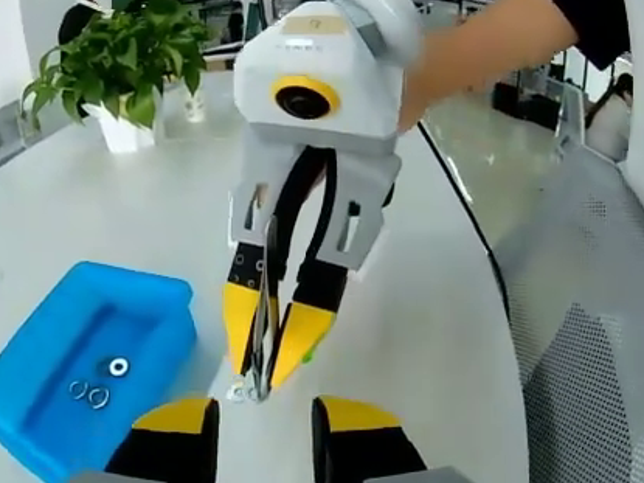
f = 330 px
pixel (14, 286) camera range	254 mm
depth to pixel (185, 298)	209 mm
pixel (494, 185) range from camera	2284 mm
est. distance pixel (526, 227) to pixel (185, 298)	334 mm
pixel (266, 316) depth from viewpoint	158 mm
